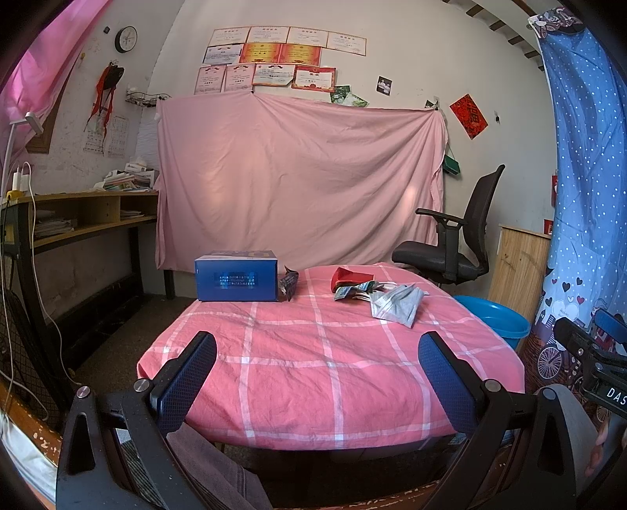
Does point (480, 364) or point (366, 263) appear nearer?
point (480, 364)

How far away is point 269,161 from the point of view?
4.298ft

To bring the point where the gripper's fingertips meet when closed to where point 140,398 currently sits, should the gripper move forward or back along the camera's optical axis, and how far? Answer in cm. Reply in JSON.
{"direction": "back", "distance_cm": 7.7}

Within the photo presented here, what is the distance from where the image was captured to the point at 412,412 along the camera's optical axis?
221 mm

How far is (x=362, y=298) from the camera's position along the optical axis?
442mm

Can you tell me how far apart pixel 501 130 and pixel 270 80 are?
1946mm

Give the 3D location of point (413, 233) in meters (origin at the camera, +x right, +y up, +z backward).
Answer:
(0.650, 0.206, -1.493)

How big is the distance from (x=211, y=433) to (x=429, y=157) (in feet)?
5.625

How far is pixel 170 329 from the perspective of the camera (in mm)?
328

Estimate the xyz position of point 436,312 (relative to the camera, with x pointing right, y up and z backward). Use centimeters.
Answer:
(23.1, -9.2, -41.2)

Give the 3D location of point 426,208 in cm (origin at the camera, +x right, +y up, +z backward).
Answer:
(74.5, 37.6, -146.1)

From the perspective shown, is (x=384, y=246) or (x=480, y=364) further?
(x=384, y=246)

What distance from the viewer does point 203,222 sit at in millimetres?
1317

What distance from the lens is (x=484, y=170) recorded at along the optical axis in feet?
4.828

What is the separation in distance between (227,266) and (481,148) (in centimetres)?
203.1

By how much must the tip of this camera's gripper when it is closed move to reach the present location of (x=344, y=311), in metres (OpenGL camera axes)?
(0.050, -0.046, -0.273)

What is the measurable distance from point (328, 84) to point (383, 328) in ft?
5.050

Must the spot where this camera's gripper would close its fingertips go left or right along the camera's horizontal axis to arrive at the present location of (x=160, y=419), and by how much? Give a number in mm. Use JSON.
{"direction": "left", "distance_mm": 50}

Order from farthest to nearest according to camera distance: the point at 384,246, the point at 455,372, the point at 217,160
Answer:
1. the point at 384,246
2. the point at 217,160
3. the point at 455,372

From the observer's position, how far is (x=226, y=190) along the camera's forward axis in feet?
4.270

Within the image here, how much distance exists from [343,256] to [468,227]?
76.8 centimetres

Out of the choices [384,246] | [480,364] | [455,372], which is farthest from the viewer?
[384,246]

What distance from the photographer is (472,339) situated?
318 millimetres

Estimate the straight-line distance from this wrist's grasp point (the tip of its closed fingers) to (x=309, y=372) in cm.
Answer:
15.6

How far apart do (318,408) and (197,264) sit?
325 millimetres

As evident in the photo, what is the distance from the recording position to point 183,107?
43.53 inches

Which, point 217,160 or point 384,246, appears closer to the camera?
point 217,160
